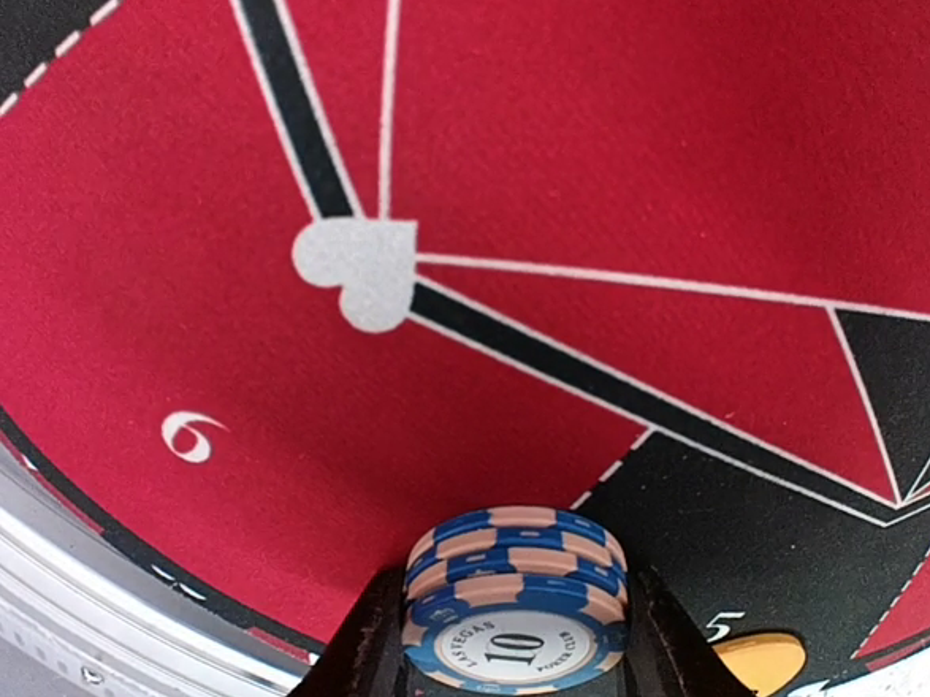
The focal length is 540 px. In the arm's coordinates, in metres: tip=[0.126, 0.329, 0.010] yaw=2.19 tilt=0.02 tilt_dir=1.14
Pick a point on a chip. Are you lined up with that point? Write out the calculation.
Chip: at (501, 632)
Going straight down, the gripper lands at: (516, 595)
Offset right in the picture: about -0.002 m
Offset up in the picture: about 0.010 m (measured in the arm's xy plane; from this camera angle, the point appears below the landing spot)
Picture right, in the arm's axes = (cos(yaw), sin(yaw)) = (cos(2.19), sin(2.19)) = (-0.580, 0.814)
Picture up, in the arm's axes = (-sin(yaw), cos(yaw)) = (-0.814, -0.580)
Move = offset right * picture right + offset up * picture up = -0.002 * (-0.580, 0.814) + 0.010 * (-0.814, -0.580) = (-0.007, -0.007) m
New position = tip + move = (0.126, 0.329) + (-0.007, -0.007) = (0.119, 0.322) m
Distance to move = sqrt((-0.007)^2 + (-0.007)^2) = 0.010 m
Lined up (within 0.02 m)? 0.010 < 0.02, so yes
